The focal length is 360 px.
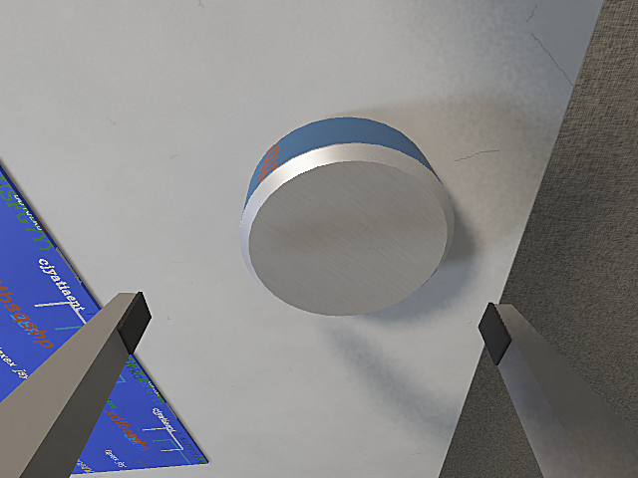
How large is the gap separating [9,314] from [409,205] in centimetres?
22.7

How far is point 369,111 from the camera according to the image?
0.463ft

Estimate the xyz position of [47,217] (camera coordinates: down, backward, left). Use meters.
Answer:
(-0.010, -0.166, 0.127)

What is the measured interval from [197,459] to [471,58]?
1.233ft

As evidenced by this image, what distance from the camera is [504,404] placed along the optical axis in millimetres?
2021

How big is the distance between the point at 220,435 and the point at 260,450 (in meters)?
0.045

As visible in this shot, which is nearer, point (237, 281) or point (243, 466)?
point (237, 281)

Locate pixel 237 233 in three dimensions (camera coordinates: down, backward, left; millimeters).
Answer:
(-3, -175, 40)

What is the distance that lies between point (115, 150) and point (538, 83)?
0.171 meters

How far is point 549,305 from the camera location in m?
1.506

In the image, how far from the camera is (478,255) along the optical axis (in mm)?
190

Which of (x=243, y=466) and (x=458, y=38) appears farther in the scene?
(x=243, y=466)

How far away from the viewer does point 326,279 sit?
0.148 m

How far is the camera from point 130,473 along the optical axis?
0.348m

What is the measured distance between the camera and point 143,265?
0.186 meters

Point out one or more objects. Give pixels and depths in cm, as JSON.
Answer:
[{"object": "can", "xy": [345, 218], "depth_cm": 13.0}]

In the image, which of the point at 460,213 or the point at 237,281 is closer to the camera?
the point at 460,213

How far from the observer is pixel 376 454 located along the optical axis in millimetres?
342
